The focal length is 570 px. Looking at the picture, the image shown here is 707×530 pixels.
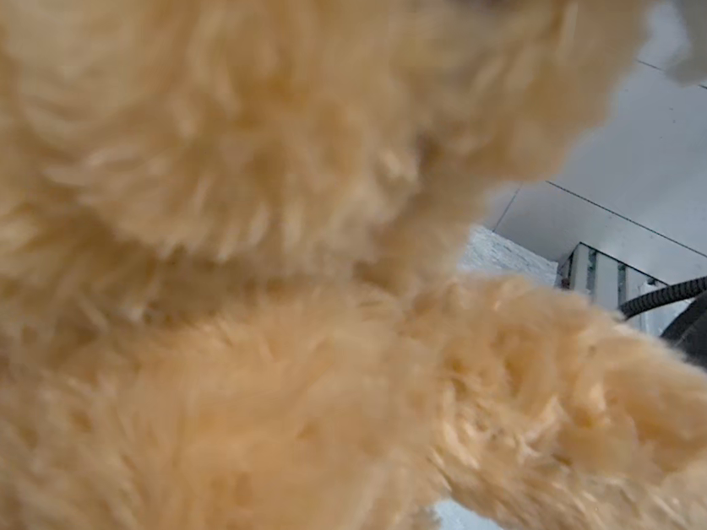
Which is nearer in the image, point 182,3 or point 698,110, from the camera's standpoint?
point 182,3

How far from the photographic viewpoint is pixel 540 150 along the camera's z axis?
0.08 meters

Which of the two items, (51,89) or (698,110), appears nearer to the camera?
(51,89)

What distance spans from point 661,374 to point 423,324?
39 mm

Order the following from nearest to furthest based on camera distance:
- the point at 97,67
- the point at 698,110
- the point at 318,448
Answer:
1. the point at 97,67
2. the point at 318,448
3. the point at 698,110

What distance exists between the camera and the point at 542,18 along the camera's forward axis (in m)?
0.07

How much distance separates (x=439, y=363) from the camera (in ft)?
0.35

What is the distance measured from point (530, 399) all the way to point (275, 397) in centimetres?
5.4

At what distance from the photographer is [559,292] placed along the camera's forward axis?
0.12 meters

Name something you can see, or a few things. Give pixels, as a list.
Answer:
- bear (188, 294)

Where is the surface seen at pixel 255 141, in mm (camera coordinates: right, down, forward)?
(-10, -11, 57)

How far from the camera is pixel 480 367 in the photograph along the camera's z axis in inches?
4.25

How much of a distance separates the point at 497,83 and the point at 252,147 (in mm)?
29

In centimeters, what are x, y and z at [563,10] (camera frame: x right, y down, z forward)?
(2.1, -2.5, 6.9)

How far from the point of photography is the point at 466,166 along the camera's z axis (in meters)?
0.08

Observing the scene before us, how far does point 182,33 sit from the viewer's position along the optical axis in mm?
52

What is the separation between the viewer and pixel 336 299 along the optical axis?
0.08 metres

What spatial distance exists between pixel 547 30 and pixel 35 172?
0.06 meters
